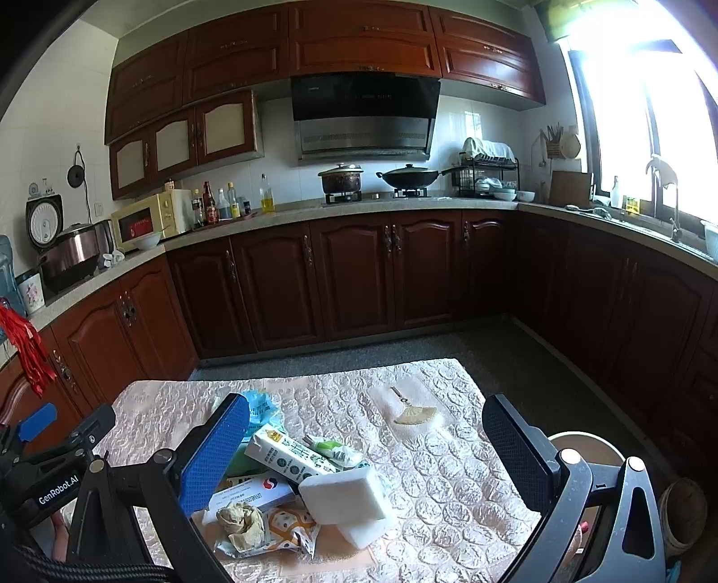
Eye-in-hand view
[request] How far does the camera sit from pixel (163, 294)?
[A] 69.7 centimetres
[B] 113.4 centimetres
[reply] B
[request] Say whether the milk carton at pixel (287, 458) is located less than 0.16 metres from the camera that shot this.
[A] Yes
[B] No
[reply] B
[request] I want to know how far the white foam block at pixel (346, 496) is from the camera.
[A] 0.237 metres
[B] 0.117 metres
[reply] A
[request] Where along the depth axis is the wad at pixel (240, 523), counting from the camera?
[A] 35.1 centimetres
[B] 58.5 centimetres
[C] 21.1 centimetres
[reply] C
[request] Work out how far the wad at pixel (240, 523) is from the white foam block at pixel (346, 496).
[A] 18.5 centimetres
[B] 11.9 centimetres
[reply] B
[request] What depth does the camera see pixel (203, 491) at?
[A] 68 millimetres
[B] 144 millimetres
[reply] A
